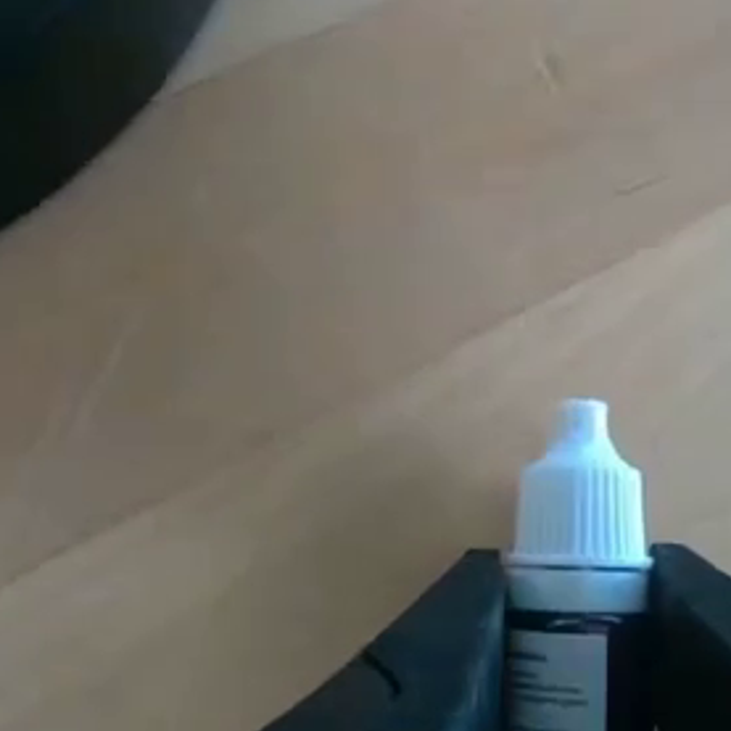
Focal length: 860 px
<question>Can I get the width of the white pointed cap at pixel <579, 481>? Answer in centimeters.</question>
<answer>1.4 centimeters</answer>
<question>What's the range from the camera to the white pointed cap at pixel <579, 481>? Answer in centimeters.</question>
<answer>9.8 centimeters</answer>
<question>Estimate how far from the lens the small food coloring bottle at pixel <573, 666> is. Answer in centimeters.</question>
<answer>9.1 centimeters</answer>
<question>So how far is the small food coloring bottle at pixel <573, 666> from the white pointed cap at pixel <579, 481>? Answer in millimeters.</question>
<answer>21 millimeters</answer>
